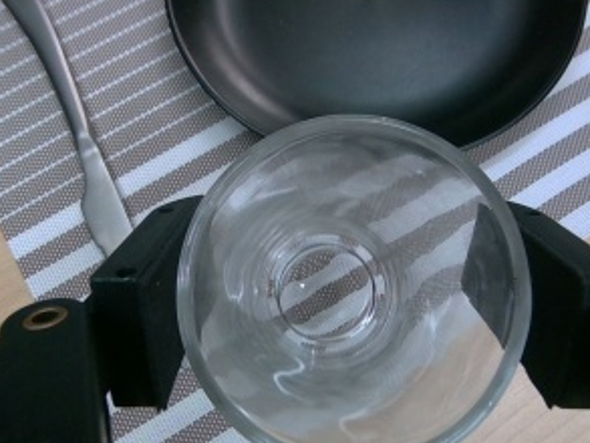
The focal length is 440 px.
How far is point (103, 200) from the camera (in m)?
0.221
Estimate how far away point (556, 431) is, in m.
0.200
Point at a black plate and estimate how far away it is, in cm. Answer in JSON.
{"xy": [435, 49], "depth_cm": 22.9}
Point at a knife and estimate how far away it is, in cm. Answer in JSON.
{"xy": [111, 228], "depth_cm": 21.9}
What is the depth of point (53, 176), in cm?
22.7
